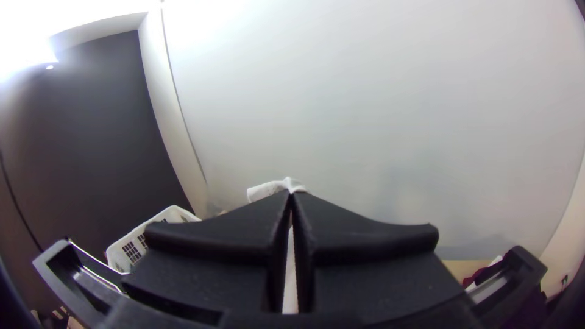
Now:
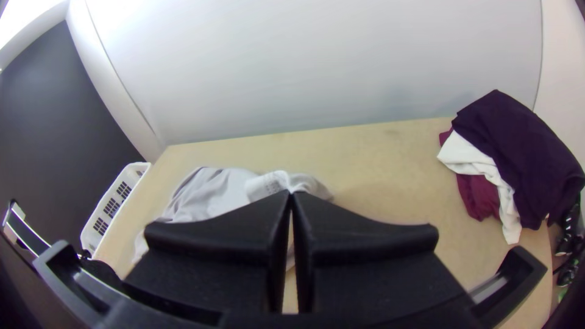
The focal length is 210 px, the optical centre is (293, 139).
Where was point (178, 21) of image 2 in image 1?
[266, 108]
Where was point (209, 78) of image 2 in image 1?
[284, 172]
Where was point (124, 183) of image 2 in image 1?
[165, 220]
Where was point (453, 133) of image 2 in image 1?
[473, 284]
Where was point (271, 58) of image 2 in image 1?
[351, 180]
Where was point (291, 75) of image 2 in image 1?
[363, 198]
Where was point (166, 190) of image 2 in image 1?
hidden
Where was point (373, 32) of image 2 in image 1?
[444, 183]
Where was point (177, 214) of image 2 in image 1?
hidden
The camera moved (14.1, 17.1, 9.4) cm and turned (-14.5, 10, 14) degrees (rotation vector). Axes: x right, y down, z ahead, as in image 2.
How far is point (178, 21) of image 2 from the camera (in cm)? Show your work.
Match in image 1: (266, 108)
Lens distortion: too large to triangulate
Depth ~ 56.6 cm
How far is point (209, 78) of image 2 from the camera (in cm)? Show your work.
Match in image 1: (284, 172)
Lens distortion: too large to triangulate
Depth ~ 70.1 cm
